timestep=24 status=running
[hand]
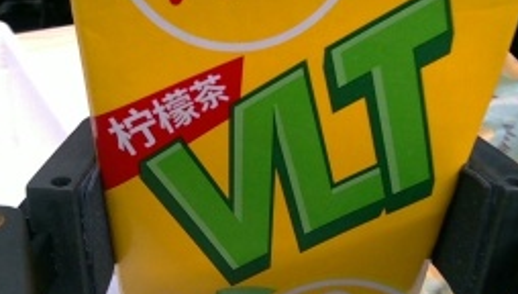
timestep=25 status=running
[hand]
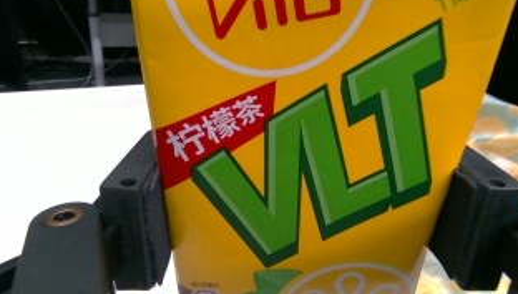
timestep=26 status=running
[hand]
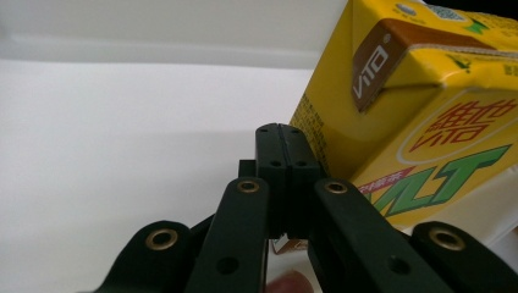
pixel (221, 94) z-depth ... 196 millimetres.
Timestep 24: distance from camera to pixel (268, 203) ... 76 millimetres.
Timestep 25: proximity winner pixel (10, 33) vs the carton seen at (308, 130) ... The carton seen at (308, 130).
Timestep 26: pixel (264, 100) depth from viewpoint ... 201 millimetres.
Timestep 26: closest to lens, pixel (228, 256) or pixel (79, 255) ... Pixel (228, 256).
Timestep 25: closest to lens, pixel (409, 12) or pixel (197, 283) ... Pixel (409, 12).
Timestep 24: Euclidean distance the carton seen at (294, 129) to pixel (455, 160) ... 29 millimetres.
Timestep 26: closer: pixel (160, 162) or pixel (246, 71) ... Pixel (160, 162).
